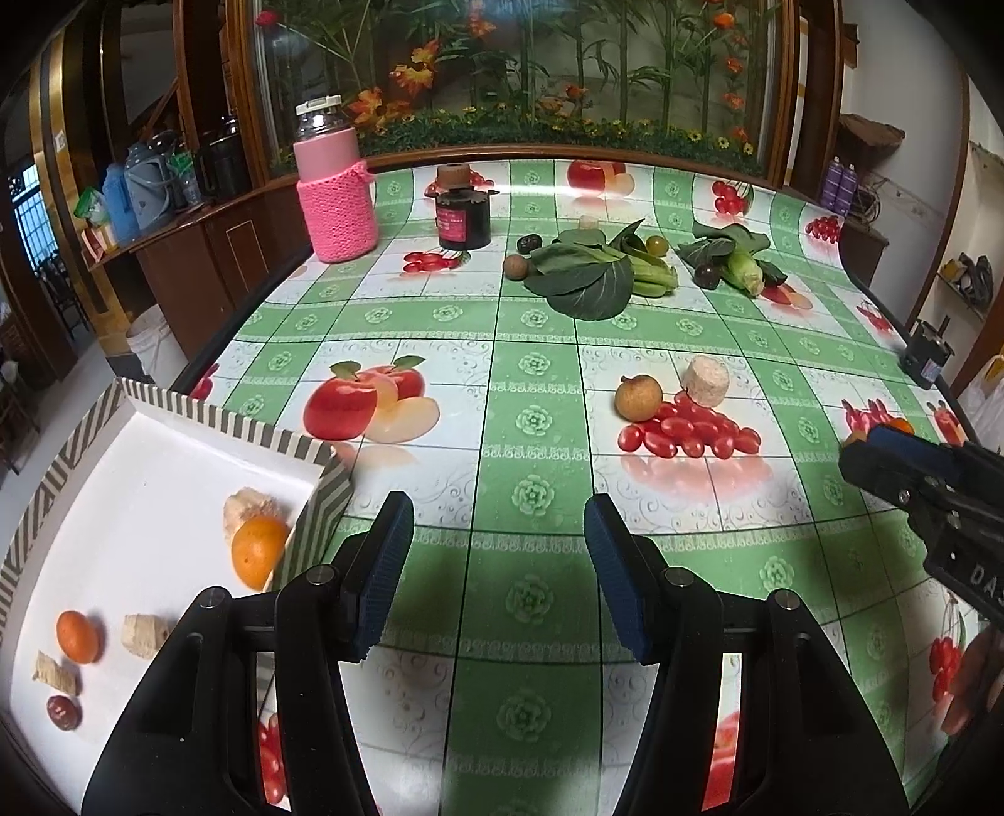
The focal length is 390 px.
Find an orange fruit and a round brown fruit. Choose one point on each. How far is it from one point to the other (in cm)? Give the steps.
Orange fruit: pixel (259, 542), depth ~ 13.1 cm
Round brown fruit: pixel (639, 395), depth ~ 20.2 cm
Offset across the image ~ 18.7 cm
Depth offset = 20.2 - 13.1 = 7.1 cm
Total distance = sqrt(offset across the image**2 + depth offset**2) = sqrt(18.7**2 + 7.1**2) = 20.0 cm
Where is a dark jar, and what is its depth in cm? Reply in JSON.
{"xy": [462, 208], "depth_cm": 34.7}
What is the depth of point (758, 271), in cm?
30.8
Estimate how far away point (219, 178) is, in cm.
87.0
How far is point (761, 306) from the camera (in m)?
0.314
